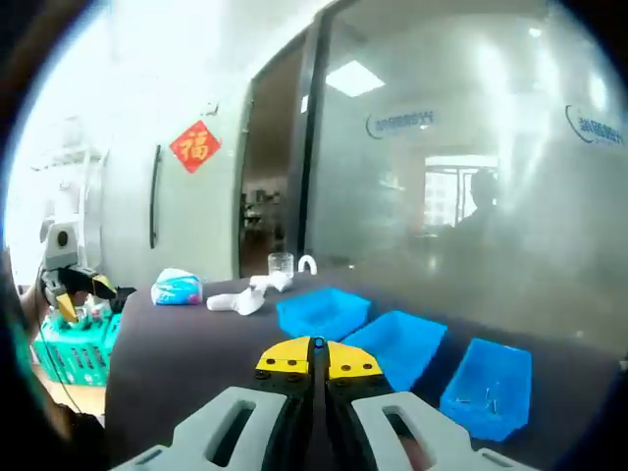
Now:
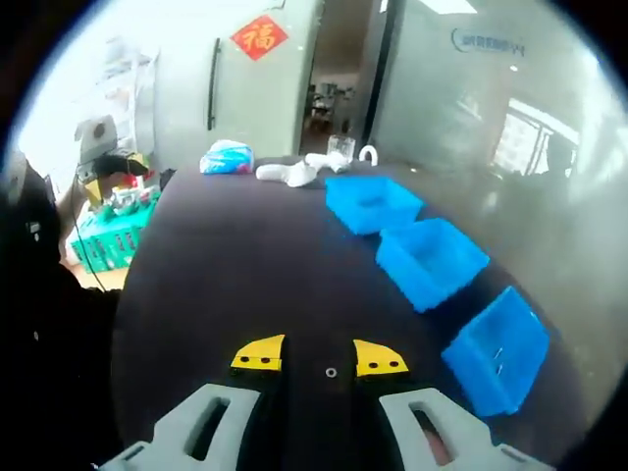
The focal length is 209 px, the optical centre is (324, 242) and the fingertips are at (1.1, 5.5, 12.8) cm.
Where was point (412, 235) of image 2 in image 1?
[369, 335]
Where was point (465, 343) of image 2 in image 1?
[452, 402]
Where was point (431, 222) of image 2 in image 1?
[383, 318]
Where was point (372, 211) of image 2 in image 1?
[325, 323]
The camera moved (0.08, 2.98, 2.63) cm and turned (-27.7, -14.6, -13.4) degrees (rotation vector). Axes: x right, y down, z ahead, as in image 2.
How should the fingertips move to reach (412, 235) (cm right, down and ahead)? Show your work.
Match in image 1: (369, 335)
Lens distortion: too large to triangulate
Depth ≈ 30.4 cm
Right of the camera ≈ 13.7 cm
Down from the camera ≈ -1.1 cm
From the fingertips = (right, down, depth) - fingertips = (13.7, -1.1, 30.4) - (1.1, 5.5, 12.8) = (12.6, -6.6, 17.6) cm
If I closed now, would that point be between the fingertips? no
